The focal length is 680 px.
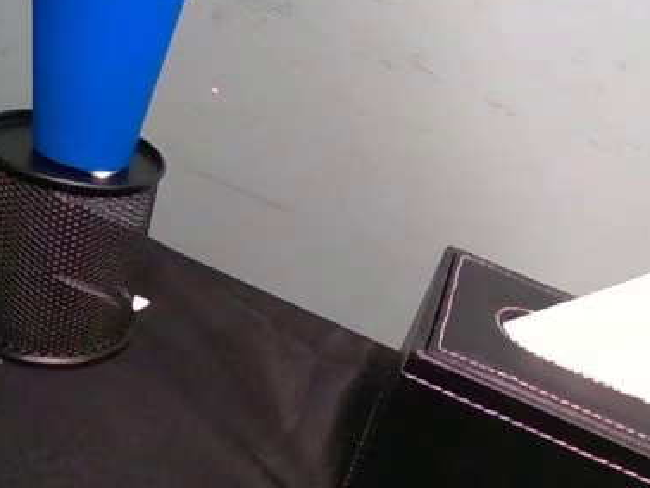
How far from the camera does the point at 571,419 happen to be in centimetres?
24.7

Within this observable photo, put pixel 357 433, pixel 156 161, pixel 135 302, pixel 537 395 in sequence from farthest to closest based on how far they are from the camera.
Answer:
pixel 135 302 → pixel 357 433 → pixel 156 161 → pixel 537 395

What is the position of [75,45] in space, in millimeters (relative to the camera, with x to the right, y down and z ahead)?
(-99, -78, 270)

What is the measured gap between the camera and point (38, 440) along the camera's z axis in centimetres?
27.2

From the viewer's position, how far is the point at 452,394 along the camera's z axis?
0.829 ft

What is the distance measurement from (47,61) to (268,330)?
20.1cm

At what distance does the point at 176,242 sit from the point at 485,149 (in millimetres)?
361

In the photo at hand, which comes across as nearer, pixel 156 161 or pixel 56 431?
pixel 56 431

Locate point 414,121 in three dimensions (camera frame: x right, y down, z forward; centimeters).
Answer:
(8.5, -11.5, 66.1)

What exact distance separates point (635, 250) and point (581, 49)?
18.8cm

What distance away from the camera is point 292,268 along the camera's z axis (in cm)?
75.2

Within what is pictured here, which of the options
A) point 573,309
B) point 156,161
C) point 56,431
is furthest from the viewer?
point 156,161

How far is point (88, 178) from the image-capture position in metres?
0.288

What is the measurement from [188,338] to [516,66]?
15.92 inches

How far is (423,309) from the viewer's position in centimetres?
31.8

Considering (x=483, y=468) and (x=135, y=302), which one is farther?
(x=135, y=302)

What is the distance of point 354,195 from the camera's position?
702mm

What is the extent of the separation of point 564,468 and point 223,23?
56.5 centimetres

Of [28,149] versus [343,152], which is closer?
[28,149]

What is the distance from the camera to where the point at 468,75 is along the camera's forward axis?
633 millimetres

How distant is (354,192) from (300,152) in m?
0.068

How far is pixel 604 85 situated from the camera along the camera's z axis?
0.603m

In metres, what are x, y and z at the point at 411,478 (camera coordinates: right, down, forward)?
(0.035, 0.095, 0.269)
